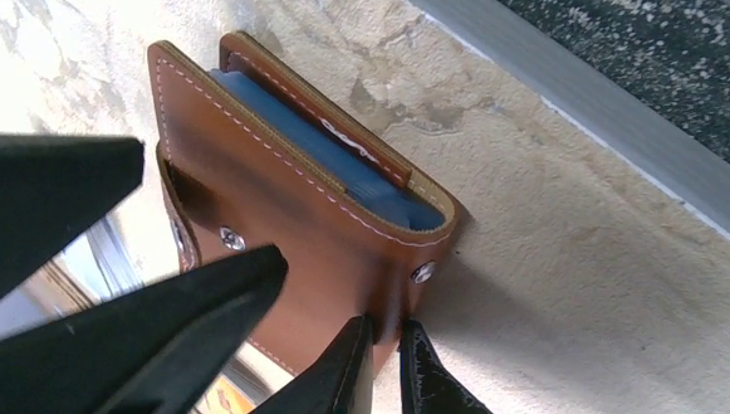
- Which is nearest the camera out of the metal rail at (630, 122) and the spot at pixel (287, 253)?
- The metal rail at (630, 122).
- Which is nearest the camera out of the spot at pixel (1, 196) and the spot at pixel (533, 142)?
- The spot at pixel (533, 142).
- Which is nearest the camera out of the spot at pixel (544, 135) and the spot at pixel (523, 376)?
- The spot at pixel (544, 135).
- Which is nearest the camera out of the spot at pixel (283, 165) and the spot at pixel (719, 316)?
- The spot at pixel (719, 316).
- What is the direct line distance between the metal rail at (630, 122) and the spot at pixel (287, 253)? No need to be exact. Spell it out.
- Eighty-four millimetres.
